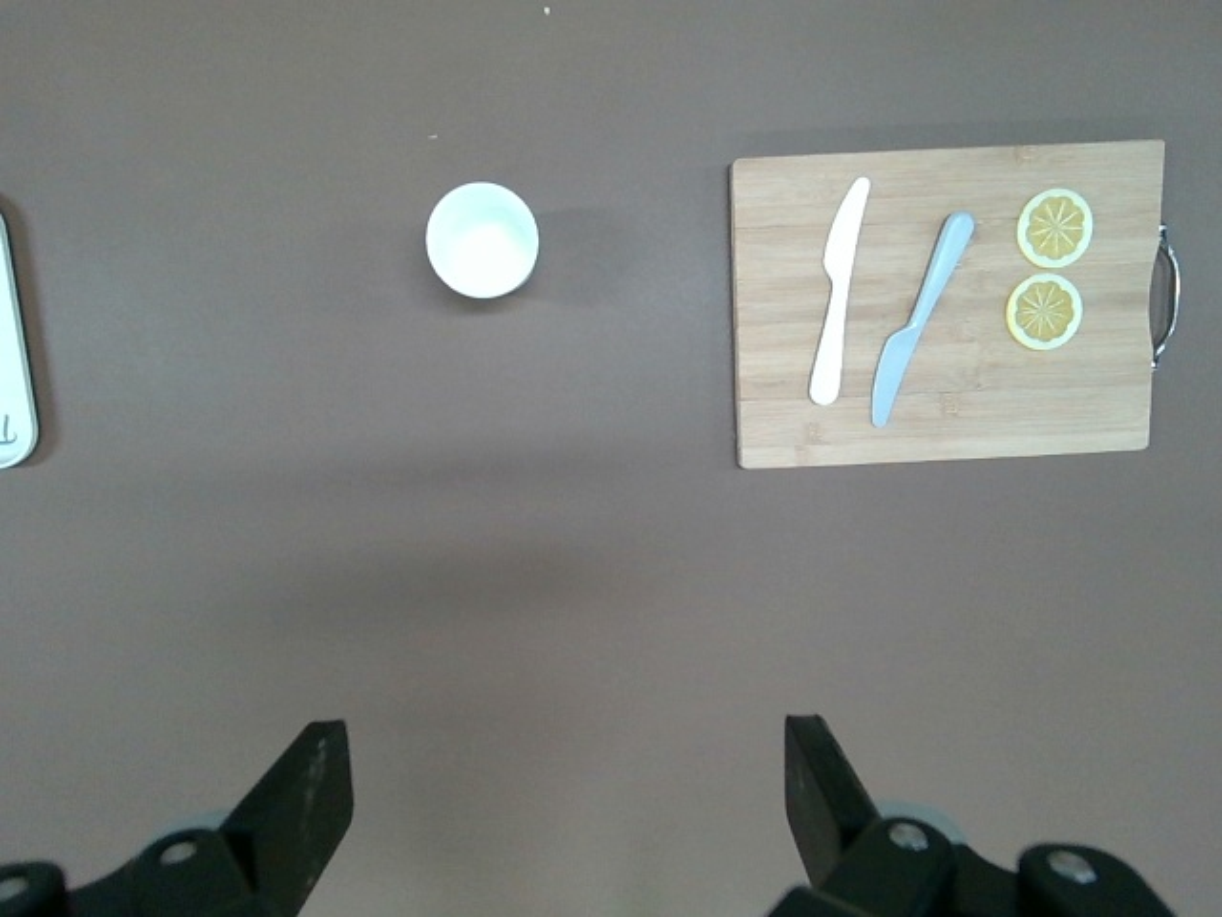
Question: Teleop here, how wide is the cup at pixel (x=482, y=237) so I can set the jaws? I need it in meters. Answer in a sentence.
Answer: A grasp on the cup at pixel (x=482, y=237) requires a jaw opening of about 0.076 m.

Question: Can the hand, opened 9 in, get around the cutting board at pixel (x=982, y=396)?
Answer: No

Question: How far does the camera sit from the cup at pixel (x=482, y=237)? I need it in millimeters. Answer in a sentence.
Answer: Seen from the camera, the cup at pixel (x=482, y=237) lies at a depth of 523 mm.

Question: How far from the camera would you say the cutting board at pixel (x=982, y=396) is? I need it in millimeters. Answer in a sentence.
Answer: From the lens, the cutting board at pixel (x=982, y=396) is about 582 mm away.

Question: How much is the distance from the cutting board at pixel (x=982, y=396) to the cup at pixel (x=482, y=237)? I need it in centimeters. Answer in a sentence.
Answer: The estimated distance from the cup at pixel (x=482, y=237) to the cutting board at pixel (x=982, y=396) is 40.4 cm.

